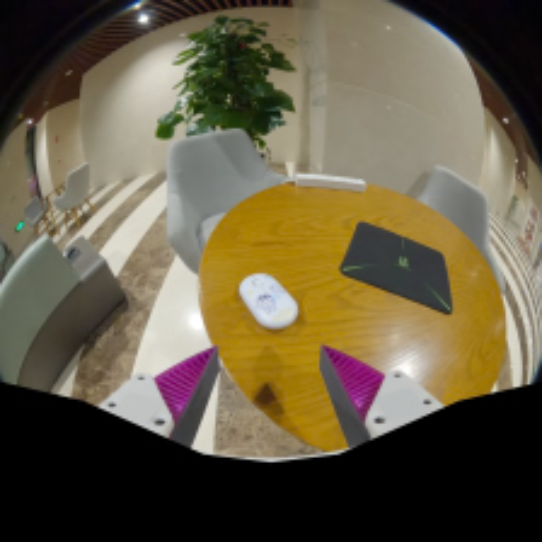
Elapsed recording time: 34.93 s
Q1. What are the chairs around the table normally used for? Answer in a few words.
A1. Sitting on

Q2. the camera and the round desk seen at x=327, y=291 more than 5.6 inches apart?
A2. yes

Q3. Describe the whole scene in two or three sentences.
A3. A two-fingered gripper reaches towards a round wooden table holding a rounded white object, a flat dark item with green markings and a long white object near the far edge. Grey chairs stand around the table, and a large leafy green plant is behind it. The floor has light and brown bands, and more seating is visible to the left.

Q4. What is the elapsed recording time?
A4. The elapsed recording time is 34.93 s.

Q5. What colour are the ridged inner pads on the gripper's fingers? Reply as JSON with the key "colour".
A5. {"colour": "magenta"}

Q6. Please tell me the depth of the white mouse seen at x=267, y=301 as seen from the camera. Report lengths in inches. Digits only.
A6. 11.1

